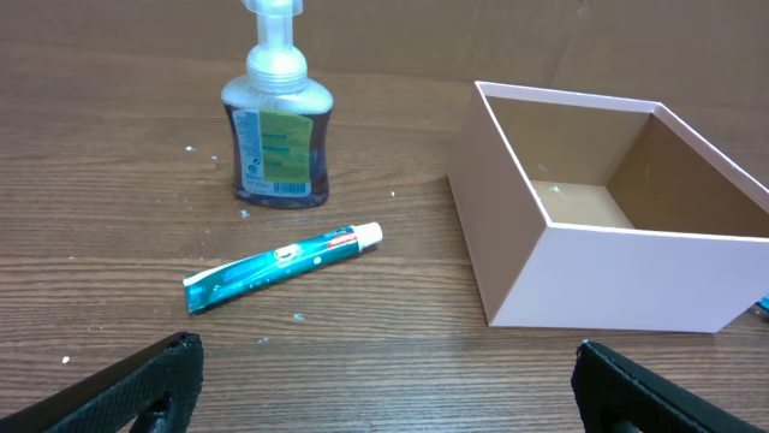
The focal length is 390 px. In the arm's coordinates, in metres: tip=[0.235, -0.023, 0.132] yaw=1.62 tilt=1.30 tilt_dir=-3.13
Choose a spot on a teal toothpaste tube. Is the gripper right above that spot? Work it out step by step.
Teal toothpaste tube: pixel (231, 280)
Going straight down, the gripper lands: below the picture
Error right in the picture ≈ -0.086 m
Error up in the picture ≈ 0.121 m
Picture right, in the arm's axes = (cos(yaw), sin(yaw)) = (cos(1.62), sin(1.62)) = (-0.049, 0.999)
Picture up, in the arm's axes = (-sin(yaw), cos(yaw)) = (-0.999, -0.049)
Move = error right × picture right + error up × picture up = -0.086 × (-0.049, 0.999) + 0.121 × (-0.999, -0.049) = (-0.117, -0.092) m
Target = tip + move = (0.235, -0.023) + (-0.117, -0.092) = (0.118, -0.115) m
Distance to move = √((-0.117)² + (-0.092)²) = 0.149 m
Lined up (within 0.02 m)? 0.149 ≥ 0.02, so no
